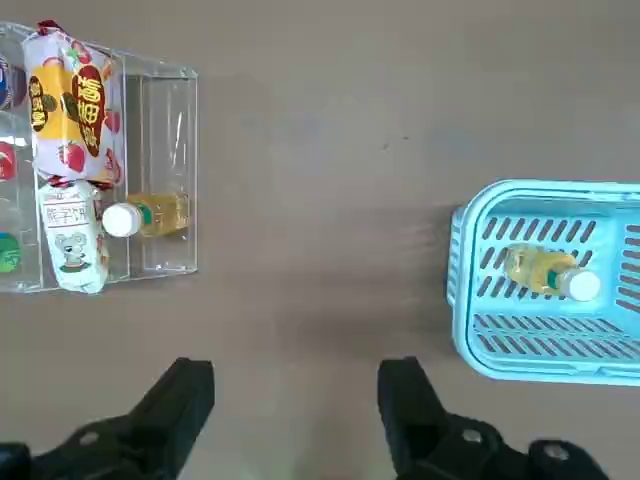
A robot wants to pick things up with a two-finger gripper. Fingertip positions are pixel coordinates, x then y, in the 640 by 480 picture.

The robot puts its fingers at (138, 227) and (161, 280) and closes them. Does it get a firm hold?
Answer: No

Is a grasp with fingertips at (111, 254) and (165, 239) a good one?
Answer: No

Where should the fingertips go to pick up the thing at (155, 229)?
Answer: [[128, 186], [137, 250]]

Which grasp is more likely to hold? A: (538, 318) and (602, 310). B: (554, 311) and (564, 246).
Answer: B

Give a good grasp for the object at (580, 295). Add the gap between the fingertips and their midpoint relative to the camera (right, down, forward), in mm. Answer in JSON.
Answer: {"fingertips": [[554, 300], [576, 256]], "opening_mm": 61, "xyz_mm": [305, 44, 483]}

